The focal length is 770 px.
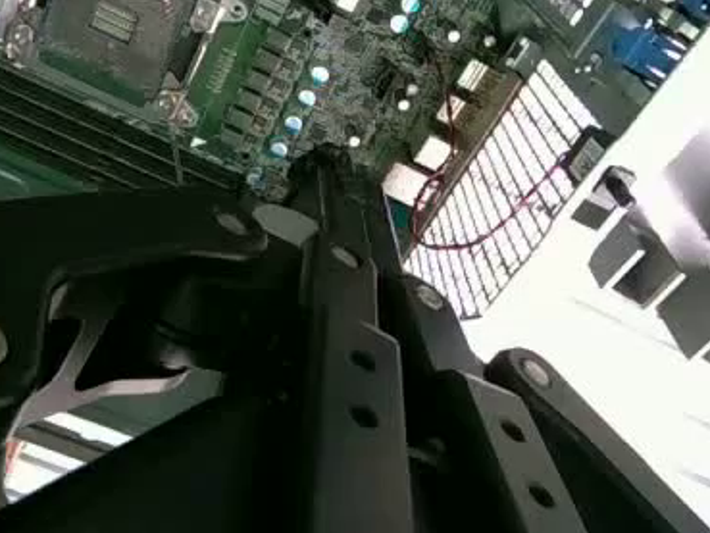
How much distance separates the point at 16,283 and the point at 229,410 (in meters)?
0.028

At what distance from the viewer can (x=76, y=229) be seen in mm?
95

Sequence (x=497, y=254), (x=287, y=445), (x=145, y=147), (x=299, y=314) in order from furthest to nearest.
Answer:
(x=145, y=147), (x=497, y=254), (x=299, y=314), (x=287, y=445)

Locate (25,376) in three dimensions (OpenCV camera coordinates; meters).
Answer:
(-0.032, 0.011, 0.072)

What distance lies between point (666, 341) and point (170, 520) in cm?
44.5

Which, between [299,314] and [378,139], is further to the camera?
[378,139]

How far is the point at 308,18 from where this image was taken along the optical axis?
0.334m

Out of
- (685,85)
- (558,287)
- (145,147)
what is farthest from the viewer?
(145,147)

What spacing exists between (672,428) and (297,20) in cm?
35.4

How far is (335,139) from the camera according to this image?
36.5 centimetres

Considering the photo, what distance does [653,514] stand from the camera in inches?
4.03

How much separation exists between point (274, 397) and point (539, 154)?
203 mm

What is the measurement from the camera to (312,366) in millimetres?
91

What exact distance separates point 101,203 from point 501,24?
0.270 metres

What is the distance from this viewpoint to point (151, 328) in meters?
0.108

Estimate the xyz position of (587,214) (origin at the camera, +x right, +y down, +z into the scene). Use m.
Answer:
(0.065, -0.015, 0.220)

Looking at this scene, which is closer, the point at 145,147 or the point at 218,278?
the point at 218,278

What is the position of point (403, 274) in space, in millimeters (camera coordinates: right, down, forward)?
(8, 1, 133)

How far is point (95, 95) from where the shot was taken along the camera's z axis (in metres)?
0.344

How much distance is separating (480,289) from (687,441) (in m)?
0.324

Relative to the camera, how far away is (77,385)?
101 millimetres

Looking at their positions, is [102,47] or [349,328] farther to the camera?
[102,47]

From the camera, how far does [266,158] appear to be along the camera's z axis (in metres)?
0.368
